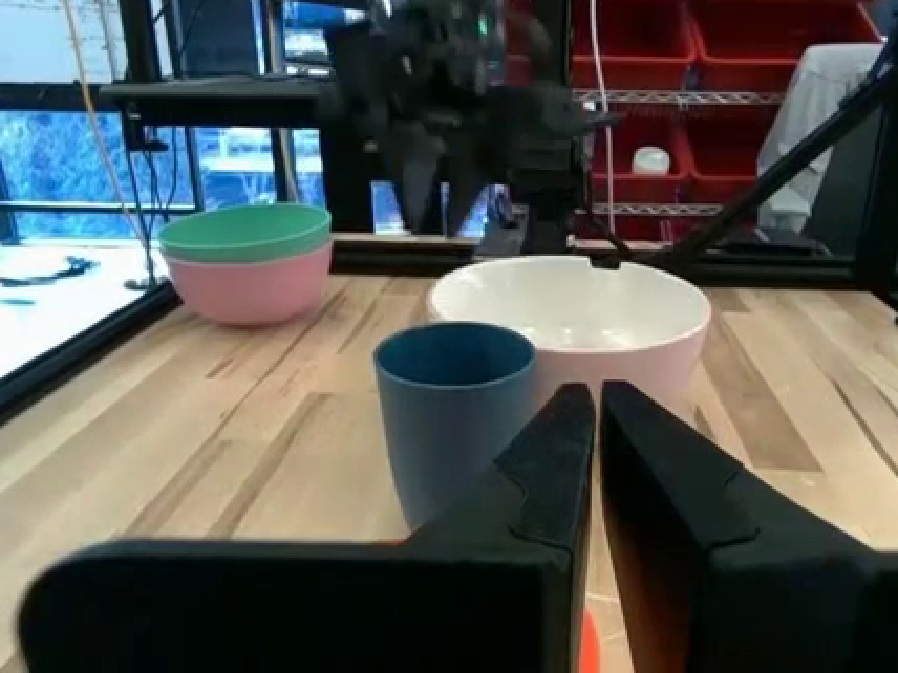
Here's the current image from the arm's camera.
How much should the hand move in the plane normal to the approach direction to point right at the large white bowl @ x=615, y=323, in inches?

right by 2.3in and down by 5.6in

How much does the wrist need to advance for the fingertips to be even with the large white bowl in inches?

around 15.9in

